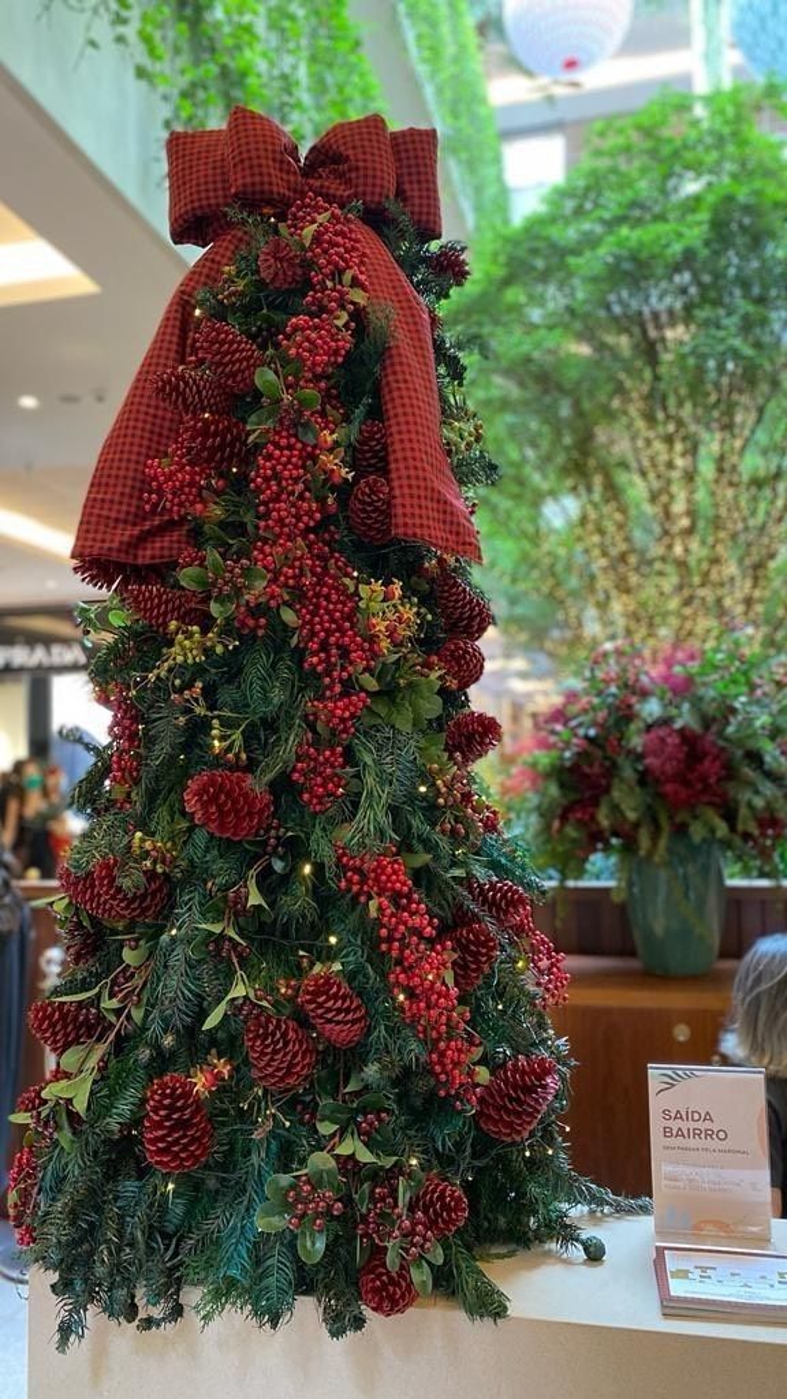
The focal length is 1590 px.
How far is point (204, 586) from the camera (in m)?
1.585
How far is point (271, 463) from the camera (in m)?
1.563
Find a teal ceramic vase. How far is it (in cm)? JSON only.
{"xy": [677, 907], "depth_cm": 270.6}
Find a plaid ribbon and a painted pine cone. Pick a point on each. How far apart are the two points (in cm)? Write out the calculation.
Plaid ribbon: at (406, 359), depth ≈ 162.9 cm
Painted pine cone: at (112, 895), depth ≈ 156.0 cm
Difference in the image plane ≈ 61.4 cm
Depth difference = 162.9 - 156.0 = 6.9 cm
Straight-line distance = sqrt(difference in the image plane^2 + depth difference^2) = sqrt(61.4^2 + 6.9^2) = 61.8 cm
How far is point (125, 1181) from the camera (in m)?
1.546
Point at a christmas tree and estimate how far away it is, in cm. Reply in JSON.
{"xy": [295, 791], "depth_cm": 158.4}
